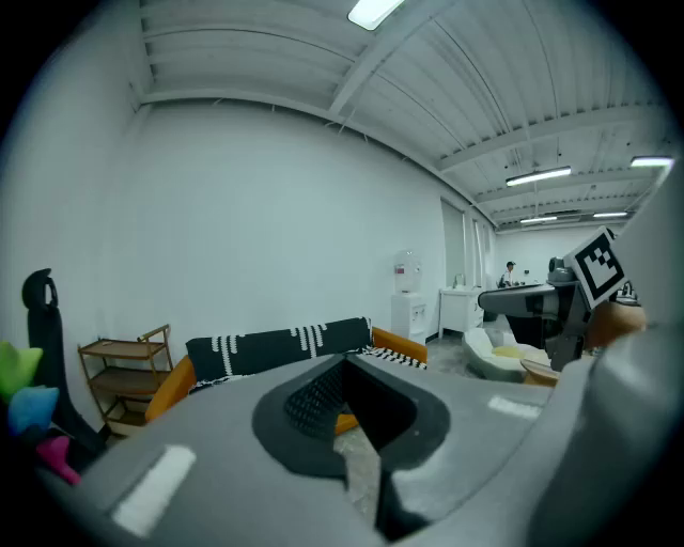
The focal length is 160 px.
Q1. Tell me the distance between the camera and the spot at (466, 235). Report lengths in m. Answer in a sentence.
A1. The spot at (466, 235) sits about 3.16m away.

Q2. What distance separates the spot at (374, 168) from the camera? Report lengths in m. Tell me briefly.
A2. Depth: 1.66m.

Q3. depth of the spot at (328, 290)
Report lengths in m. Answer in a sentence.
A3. The spot at (328, 290) sits about 1.39m away.

